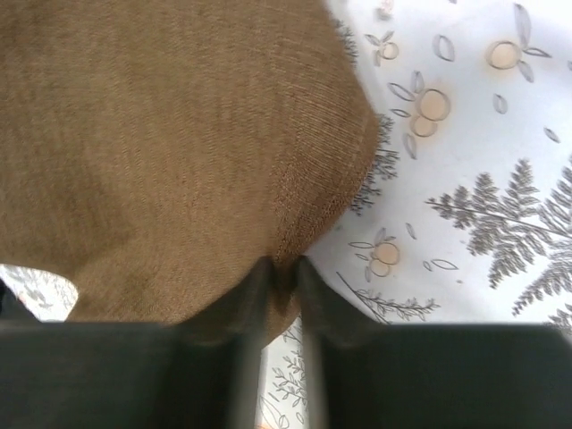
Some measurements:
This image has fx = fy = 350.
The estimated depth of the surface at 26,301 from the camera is 30.9 centimetres.
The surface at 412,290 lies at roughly 14.5 centimetres from the camera.
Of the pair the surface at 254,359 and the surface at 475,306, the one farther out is the surface at 475,306.
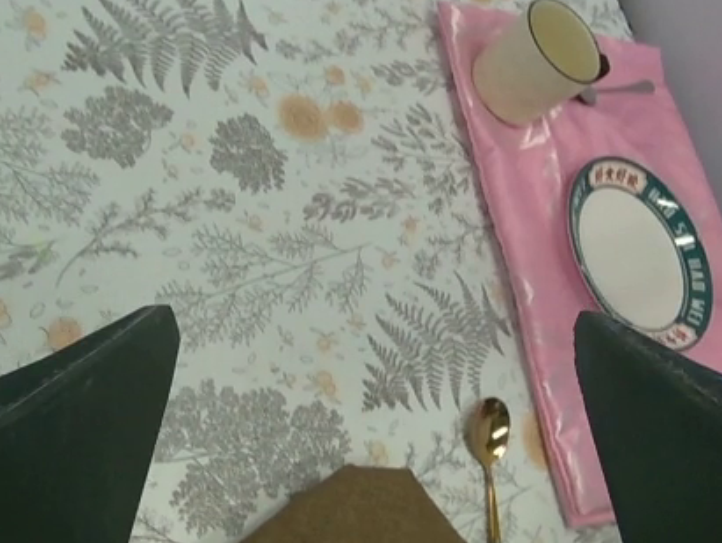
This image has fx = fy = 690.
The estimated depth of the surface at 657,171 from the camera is 73.5 centimetres.
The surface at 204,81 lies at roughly 49.4 centimetres from the camera.
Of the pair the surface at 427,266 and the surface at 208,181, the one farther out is the surface at 427,266.
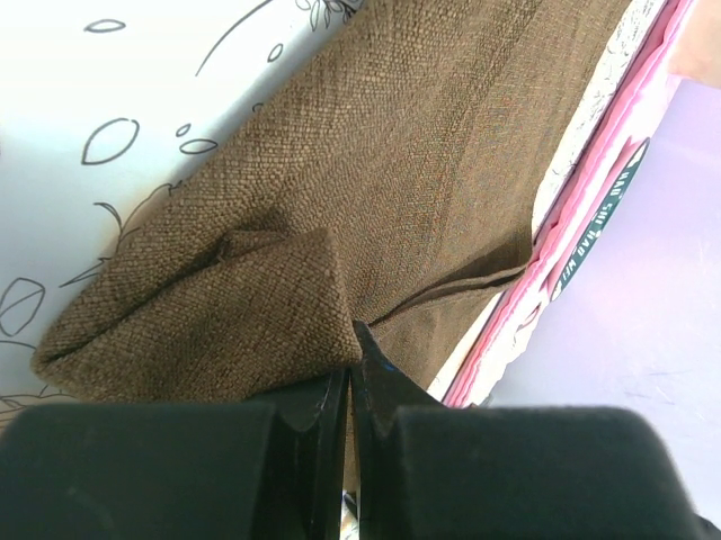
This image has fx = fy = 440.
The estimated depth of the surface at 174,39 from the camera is 6.5 centimetres.
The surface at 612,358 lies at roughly 69.6 centimetres from the camera.
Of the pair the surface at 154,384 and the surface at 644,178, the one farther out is the surface at 644,178.
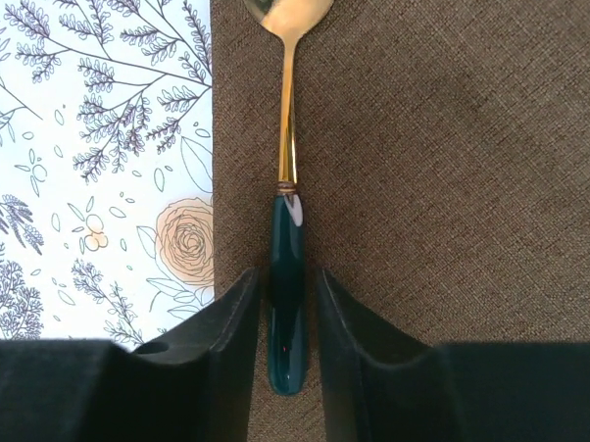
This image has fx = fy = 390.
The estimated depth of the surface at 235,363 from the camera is 8.2 centimetres.
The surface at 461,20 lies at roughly 12.4 centimetres from the camera.
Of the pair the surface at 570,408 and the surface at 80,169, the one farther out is the surface at 80,169.
